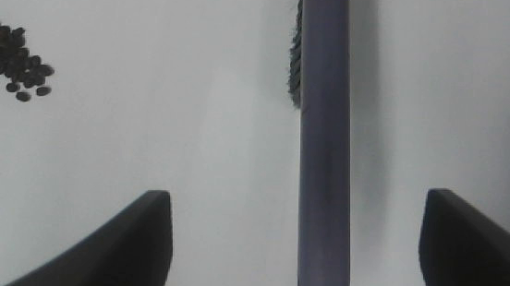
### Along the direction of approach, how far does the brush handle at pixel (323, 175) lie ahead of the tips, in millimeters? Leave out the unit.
114

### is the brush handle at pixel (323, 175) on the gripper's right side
Yep

